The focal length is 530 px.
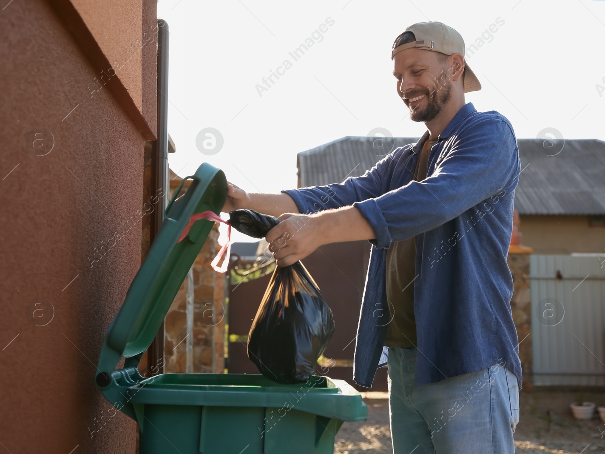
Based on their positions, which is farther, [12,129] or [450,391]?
[450,391]

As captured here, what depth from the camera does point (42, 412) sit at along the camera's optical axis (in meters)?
1.35

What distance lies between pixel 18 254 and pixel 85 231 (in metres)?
0.50

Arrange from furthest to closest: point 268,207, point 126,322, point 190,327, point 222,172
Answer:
1. point 190,327
2. point 268,207
3. point 222,172
4. point 126,322

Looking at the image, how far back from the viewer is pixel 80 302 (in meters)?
1.65

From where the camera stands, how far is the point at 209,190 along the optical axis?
1798 mm

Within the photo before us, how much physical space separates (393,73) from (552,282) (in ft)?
22.6

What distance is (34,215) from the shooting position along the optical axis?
1294mm

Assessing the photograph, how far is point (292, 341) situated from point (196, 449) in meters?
0.40

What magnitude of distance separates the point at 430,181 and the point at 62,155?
110 centimetres

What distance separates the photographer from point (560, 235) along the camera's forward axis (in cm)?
1531

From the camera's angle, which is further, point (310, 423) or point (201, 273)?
point (201, 273)

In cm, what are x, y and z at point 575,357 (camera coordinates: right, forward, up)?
(401, 782, -192)

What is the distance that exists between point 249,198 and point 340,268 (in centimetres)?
526

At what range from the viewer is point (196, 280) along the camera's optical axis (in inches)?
220

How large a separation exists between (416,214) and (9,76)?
3.71 ft

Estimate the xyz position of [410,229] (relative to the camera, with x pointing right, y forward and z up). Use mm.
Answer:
(335, 1632, -9)

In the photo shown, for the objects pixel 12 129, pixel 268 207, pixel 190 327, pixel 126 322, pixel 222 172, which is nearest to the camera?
pixel 12 129

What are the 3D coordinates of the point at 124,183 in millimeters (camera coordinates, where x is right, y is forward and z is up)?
(-768, 2267, 189)

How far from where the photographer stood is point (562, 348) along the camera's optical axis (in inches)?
308

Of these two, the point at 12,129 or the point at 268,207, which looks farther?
the point at 268,207

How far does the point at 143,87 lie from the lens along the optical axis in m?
2.57

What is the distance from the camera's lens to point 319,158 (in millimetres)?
16462
